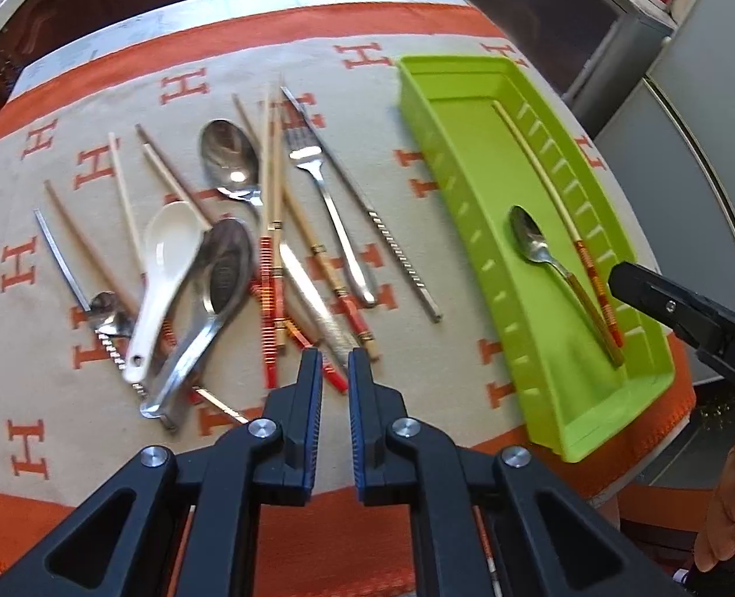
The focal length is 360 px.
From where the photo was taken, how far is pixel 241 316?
20.5 centimetres

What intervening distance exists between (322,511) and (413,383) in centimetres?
9.3

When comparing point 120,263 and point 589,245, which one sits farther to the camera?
point 589,245

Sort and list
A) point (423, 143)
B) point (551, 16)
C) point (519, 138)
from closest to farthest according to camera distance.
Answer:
point (423, 143), point (519, 138), point (551, 16)

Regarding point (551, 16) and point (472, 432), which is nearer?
point (472, 432)

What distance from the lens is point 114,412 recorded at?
175 millimetres

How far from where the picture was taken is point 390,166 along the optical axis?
249mm

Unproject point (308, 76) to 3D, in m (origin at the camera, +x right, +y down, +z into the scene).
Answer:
(-0.050, -0.195, 0.269)

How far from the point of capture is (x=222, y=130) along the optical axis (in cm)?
21.4

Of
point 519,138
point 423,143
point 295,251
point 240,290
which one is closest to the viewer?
point 240,290

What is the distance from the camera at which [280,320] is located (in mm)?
196

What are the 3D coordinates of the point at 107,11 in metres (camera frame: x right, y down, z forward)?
(-0.659, -0.724, 0.502)

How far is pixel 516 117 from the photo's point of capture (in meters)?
0.271

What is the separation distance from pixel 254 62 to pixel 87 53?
26.1 centimetres

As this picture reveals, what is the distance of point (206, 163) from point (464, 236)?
18.3cm

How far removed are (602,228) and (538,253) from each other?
60 mm

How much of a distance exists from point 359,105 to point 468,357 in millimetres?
213

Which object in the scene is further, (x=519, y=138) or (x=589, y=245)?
(x=519, y=138)

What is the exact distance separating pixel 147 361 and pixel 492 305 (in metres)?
0.205

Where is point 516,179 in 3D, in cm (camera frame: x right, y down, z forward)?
(12.2, -9.2, 26.0)

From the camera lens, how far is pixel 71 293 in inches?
7.48

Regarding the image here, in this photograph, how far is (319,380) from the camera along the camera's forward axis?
0.105 metres

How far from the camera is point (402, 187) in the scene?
24.5 cm
